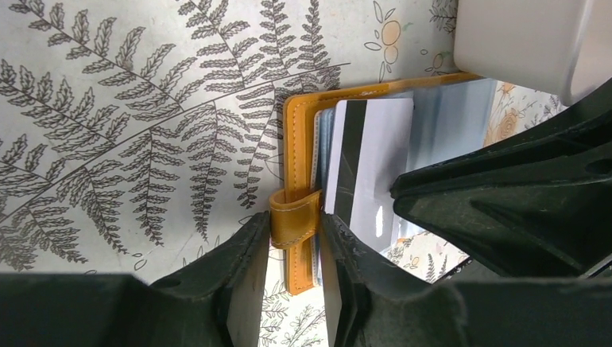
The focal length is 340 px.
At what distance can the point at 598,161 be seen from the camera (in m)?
0.126

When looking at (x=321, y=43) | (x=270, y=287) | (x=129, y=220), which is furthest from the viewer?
(x=270, y=287)

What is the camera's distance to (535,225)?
0.145 m

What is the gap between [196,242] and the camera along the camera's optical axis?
139 mm

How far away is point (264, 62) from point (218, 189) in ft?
0.173

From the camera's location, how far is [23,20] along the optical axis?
0.088 metres

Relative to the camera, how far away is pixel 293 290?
17.6 cm

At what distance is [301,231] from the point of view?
0.150 meters

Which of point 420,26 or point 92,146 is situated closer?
point 92,146

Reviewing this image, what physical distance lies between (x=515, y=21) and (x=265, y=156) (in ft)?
0.418

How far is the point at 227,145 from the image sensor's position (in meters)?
0.133

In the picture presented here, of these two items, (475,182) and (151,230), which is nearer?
(151,230)

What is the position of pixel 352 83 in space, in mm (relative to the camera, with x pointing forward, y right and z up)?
(160, 22, 42)

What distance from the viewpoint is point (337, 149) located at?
0.148 metres

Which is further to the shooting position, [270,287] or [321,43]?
[270,287]

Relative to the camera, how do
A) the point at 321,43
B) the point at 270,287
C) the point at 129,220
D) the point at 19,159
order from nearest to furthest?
the point at 19,159 < the point at 129,220 < the point at 321,43 < the point at 270,287

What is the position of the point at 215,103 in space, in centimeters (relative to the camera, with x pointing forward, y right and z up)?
(12.5, -3.3, 2.6)

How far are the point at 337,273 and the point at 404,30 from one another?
131 millimetres

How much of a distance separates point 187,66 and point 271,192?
6.3 cm

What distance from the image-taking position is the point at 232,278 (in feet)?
0.252

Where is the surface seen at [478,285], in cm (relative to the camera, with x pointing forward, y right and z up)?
(3.3, 1.7, -1.1)

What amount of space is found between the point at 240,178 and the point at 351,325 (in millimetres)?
88
